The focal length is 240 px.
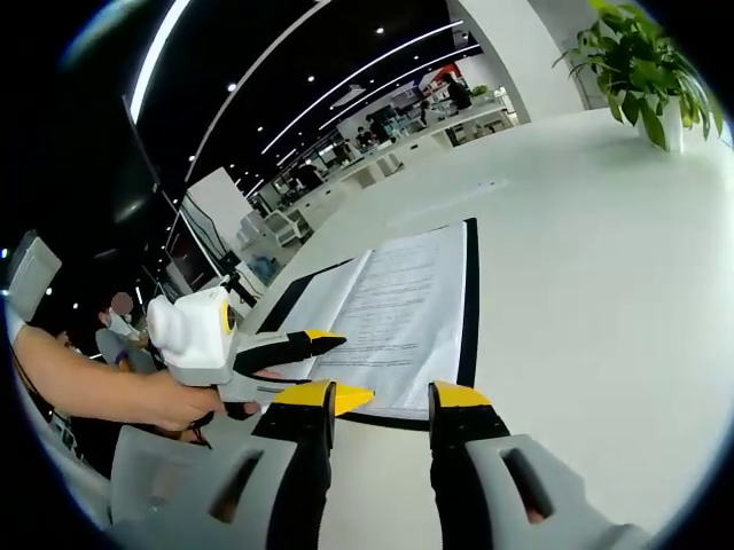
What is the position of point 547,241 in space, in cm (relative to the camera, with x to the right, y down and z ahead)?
(20.3, -4.7, 23.3)

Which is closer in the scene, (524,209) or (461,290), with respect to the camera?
(461,290)

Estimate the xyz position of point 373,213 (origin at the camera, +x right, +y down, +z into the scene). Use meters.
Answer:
(-0.011, -0.200, 0.704)

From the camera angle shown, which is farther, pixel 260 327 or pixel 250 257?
pixel 250 257

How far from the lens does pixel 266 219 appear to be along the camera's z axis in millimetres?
3274

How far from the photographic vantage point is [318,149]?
5162 millimetres

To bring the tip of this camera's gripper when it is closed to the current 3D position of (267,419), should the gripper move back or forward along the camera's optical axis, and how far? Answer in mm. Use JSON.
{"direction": "back", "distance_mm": 58}

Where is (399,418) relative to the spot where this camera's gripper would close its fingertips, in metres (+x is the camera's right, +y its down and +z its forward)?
(0.015, 0.056, 0.056)

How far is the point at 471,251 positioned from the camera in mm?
301

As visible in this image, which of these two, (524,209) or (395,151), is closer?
(524,209)

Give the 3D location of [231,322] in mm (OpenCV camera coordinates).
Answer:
(-123, 36, 176)

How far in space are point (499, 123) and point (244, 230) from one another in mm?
4655

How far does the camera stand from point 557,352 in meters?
0.14

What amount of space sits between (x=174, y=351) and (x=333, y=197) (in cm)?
271.6

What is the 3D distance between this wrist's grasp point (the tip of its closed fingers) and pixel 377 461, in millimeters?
92

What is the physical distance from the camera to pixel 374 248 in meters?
0.49

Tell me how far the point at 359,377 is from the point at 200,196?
16.118ft

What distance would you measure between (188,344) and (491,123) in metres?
4.46

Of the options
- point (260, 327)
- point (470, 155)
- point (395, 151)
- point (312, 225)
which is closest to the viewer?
point (260, 327)

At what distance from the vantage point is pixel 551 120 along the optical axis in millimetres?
588

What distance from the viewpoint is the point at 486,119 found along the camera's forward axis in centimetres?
303.4

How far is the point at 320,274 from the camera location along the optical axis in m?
0.55

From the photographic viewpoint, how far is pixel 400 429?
173 millimetres

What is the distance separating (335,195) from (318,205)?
0.31 m

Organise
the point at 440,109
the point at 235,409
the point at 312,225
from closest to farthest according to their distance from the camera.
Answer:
the point at 235,409, the point at 312,225, the point at 440,109

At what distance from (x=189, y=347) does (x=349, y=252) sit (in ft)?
1.46

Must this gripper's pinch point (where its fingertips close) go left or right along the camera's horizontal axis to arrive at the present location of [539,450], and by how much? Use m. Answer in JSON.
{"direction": "right", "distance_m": 0.042}
